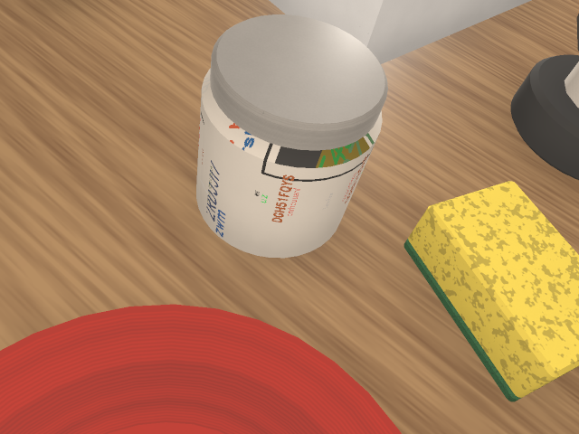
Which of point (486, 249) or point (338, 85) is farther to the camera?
point (486, 249)

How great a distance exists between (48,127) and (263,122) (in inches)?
6.56

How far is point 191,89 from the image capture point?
1.111 feet

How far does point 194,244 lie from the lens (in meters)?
0.266

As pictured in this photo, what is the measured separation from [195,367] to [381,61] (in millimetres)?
281

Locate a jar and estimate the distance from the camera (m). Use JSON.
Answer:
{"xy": [285, 132], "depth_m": 0.197}

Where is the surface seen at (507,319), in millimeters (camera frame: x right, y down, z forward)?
(100, 47, 230)

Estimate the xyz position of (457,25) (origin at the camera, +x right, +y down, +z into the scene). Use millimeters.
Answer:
(147, -167, 438)

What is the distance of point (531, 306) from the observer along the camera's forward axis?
0.769ft

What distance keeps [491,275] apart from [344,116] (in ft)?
0.359

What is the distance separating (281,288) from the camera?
259mm

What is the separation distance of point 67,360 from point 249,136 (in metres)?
0.118

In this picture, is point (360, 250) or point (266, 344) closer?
point (266, 344)

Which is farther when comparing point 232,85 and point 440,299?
point 440,299

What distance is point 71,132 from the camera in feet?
0.974

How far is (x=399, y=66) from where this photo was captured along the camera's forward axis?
39.9 cm

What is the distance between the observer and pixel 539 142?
0.354 metres

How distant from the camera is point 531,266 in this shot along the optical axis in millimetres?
249
